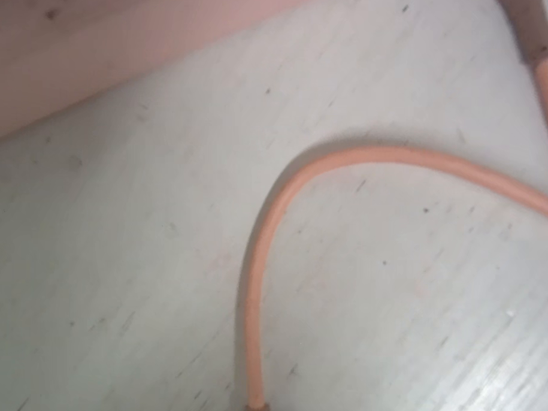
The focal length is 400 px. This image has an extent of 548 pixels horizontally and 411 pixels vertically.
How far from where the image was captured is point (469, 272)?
91mm

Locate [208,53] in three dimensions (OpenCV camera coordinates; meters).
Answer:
(-0.015, -0.032, 0.097)

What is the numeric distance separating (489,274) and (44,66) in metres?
0.103

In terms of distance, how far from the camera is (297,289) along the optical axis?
0.093m

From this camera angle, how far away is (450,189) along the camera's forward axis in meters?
0.093

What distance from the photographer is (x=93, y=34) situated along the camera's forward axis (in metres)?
0.081

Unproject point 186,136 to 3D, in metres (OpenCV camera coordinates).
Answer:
(-0.020, -0.015, 0.096)

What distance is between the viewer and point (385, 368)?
3.56 inches

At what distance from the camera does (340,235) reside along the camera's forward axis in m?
0.093

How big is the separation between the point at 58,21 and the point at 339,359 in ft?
0.273

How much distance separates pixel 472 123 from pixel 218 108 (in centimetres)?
5.8

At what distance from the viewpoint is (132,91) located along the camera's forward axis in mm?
98

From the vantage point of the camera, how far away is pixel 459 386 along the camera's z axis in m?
0.089

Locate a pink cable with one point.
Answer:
(389, 155)

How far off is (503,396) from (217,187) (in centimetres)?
8.0
